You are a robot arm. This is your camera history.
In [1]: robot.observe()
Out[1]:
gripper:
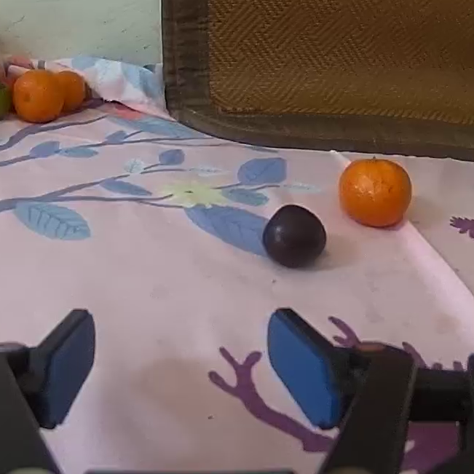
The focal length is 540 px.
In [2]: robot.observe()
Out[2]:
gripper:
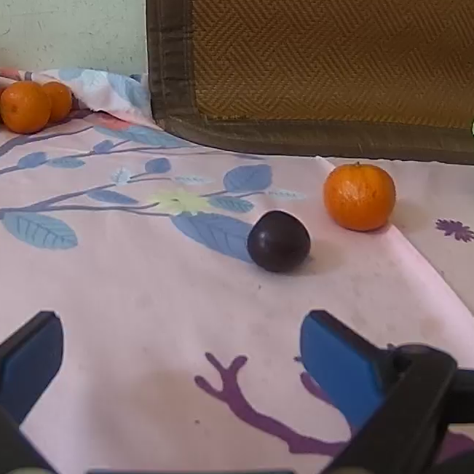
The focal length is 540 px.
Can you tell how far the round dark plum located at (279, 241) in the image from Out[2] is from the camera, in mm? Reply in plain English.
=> 235 millimeters or so.
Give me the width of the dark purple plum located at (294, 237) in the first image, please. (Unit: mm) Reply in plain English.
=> Maybe 28 millimeters.
